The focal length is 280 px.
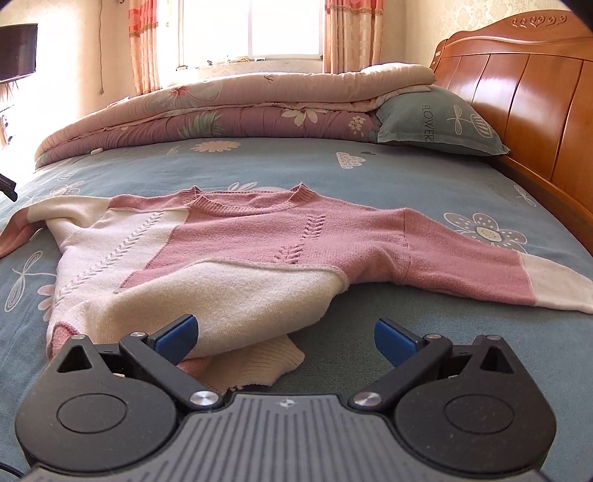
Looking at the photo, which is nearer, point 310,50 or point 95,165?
point 95,165

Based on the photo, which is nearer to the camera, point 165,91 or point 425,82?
point 425,82

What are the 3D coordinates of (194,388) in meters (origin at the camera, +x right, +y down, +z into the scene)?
(-0.024, 0.034, 0.062)

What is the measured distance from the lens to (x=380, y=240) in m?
0.318

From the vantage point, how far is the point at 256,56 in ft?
6.532

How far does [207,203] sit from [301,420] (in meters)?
0.383

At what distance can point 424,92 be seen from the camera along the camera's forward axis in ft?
2.310

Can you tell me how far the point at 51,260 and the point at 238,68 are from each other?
2388mm

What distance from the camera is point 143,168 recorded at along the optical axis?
599 millimetres

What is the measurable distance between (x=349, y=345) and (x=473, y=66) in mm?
1270

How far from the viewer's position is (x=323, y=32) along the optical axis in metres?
1.778

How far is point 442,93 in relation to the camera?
690mm

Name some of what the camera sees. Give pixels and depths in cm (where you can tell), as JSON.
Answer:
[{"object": "wooden headboard", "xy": [519, 104]}, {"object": "blue pillow", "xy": [437, 122], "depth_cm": 64.5}, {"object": "curtained window", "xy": [252, 29]}]

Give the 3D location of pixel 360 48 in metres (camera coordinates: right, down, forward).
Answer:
(0.604, -1.710, 1.749)

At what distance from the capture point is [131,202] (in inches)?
16.33

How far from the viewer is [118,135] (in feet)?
2.864

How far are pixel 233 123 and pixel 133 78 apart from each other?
2125 millimetres

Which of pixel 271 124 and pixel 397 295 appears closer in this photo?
pixel 397 295
